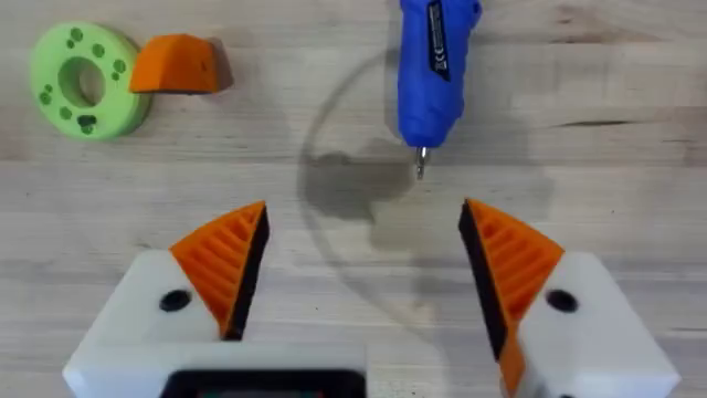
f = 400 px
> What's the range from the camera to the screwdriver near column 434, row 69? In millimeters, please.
That's 267 millimeters.
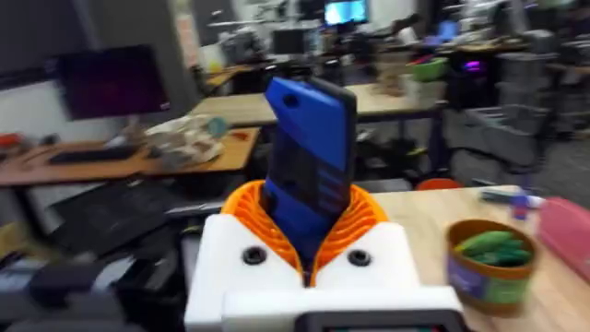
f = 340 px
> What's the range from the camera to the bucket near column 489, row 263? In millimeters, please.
That's 548 millimeters.
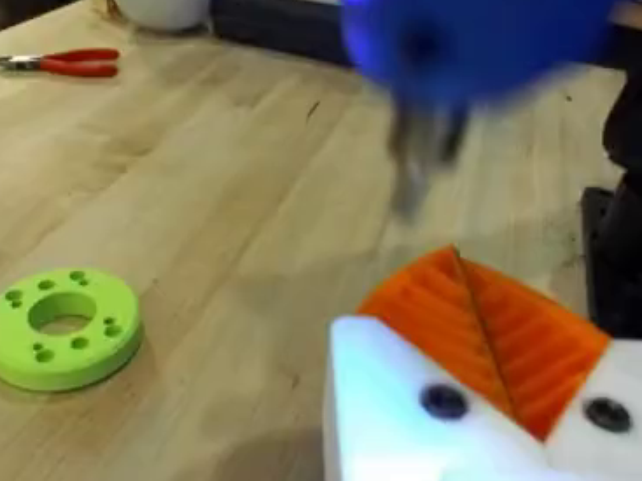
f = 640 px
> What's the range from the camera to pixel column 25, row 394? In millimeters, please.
That's 342 millimeters.
